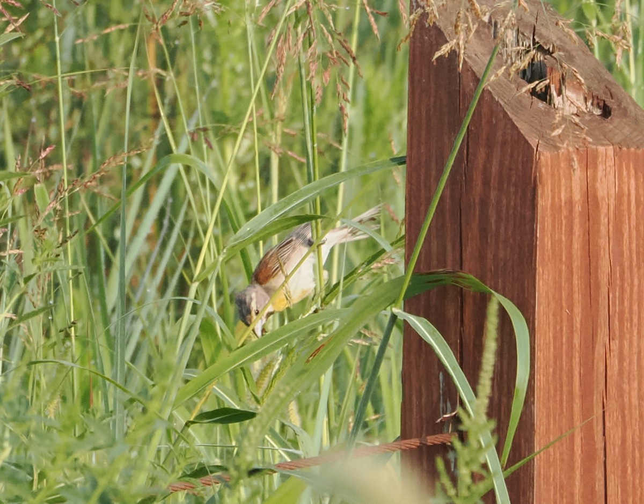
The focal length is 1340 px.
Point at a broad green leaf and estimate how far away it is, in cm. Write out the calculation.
Pixel: (519, 341)
Edges: (461, 271), (509, 453)
Size in the image = sqrt((509 - 461)**2 + (453 - 271)**2) = 188 px
Actual size ~ 14.0 cm
Distance from the camera = focal length * actual size / size in the image = 1340 * 14.0 / 188 = 99.8 cm
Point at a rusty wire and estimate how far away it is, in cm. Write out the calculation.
Pixel: (326, 459)
Edges: (168, 488), (454, 434)
Size in the image = sqrt((454 - 168)**2 + (488 - 434)**2) = 291 px
Actual size ~ 22.0 cm
Distance from the camera = focal length * actual size / size in the image = 1340 * 22.0 / 291 = 101.3 cm
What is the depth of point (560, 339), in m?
1.03
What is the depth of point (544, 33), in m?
1.10
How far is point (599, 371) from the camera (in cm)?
104.0
